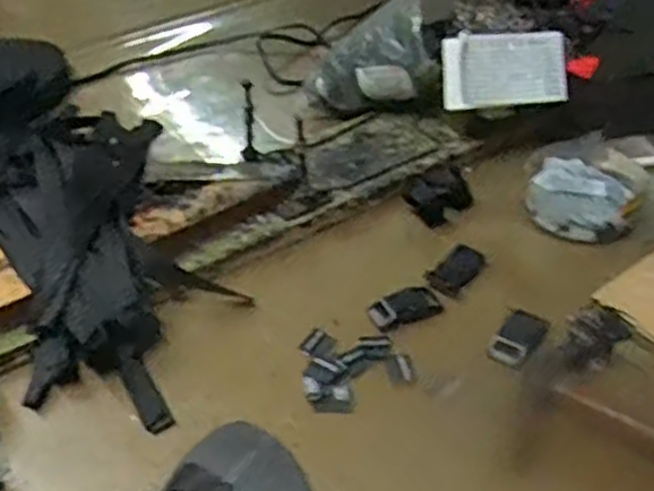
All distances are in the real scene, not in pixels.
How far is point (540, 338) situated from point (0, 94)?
595 mm

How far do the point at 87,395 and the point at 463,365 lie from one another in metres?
0.254

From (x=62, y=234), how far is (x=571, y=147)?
0.441 metres

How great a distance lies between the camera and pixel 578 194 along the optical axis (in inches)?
26.04

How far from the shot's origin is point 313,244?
2.092 ft

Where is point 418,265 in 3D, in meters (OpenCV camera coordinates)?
(0.072, 0.016, 0.622)

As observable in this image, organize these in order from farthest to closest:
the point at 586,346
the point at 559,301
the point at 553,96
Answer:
1. the point at 553,96
2. the point at 559,301
3. the point at 586,346

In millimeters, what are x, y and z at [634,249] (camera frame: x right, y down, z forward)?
(251, 3, 637)

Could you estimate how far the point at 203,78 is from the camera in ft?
2.920

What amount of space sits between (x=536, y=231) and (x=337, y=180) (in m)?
0.175

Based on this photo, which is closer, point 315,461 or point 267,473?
point 267,473

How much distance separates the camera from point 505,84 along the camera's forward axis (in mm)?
701

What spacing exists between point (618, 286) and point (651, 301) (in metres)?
0.026

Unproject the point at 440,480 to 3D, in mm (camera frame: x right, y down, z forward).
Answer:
(70, 145, 485)

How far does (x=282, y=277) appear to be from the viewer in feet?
1.991

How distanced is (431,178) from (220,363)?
0.842ft

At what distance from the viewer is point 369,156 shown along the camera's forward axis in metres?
0.716

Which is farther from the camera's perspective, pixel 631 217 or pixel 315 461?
pixel 631 217

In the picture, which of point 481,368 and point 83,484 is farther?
point 481,368

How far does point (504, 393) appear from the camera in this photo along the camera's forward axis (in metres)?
0.521

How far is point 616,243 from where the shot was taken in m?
0.639

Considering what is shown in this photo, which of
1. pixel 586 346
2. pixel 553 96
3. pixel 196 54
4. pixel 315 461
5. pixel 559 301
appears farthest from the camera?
pixel 196 54

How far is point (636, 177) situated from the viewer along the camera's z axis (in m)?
0.692
